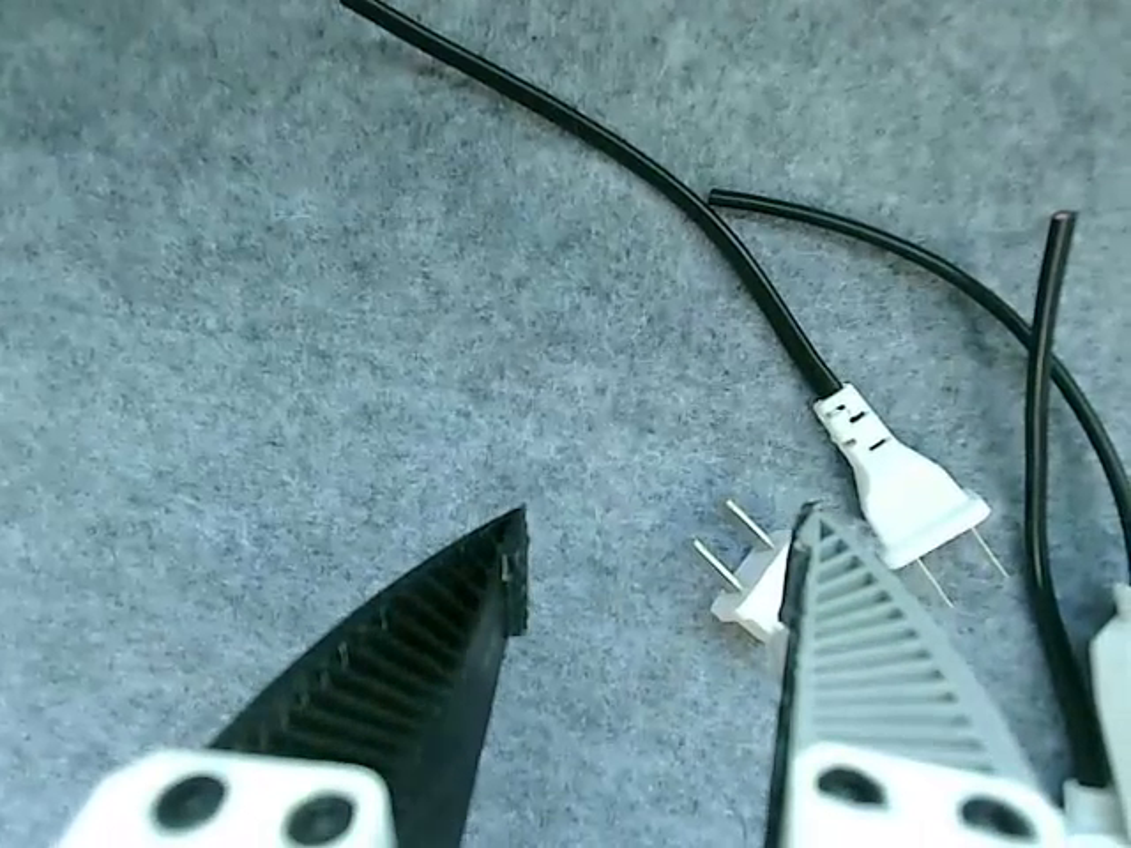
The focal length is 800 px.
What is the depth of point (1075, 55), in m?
0.161
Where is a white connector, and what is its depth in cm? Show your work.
Pixel: (912, 504)
Endpoints: (856, 391), (942, 545)
Apparent size = √((942 − 856)² + (545 − 391)²) = 176 px
Actual size ≈ 3.8 cm
Depth = focal length × actual size / apparent size = 800 × 3.8 / 176 = 17.3 cm
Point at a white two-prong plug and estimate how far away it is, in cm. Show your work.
Pixel: (748, 601)
Endpoints: (717, 618), (769, 533)
Apparent size = √((769 − 717)² + (618 − 533)²) = 100 px
Actual size ≈ 2.3 cm
Depth = focal length × actual size / apparent size = 800 × 2.3 / 100 = 18.4 cm
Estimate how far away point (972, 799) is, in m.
0.075
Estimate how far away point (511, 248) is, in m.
0.178
